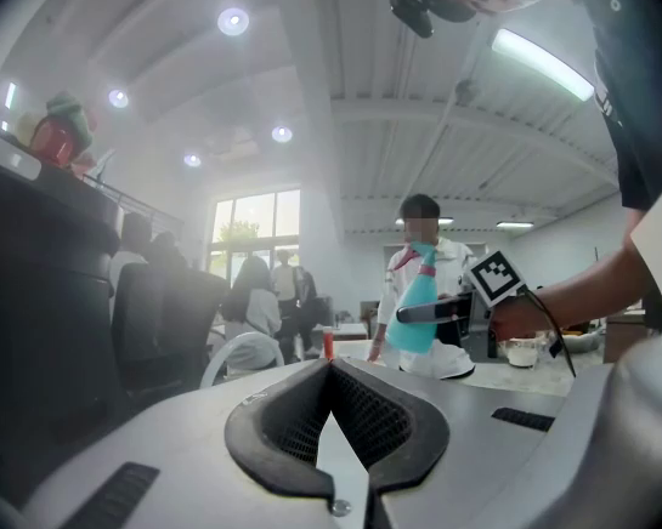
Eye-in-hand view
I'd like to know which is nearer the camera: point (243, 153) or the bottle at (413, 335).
The bottle at (413, 335) is closest.
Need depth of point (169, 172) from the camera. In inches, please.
177.7 in, roughly.
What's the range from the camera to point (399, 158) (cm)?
Somewhere near 218.1 cm.
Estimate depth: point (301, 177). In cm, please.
559.9 cm or so.
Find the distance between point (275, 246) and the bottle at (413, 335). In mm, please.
Estimated: 5500 mm.
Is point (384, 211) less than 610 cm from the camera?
yes
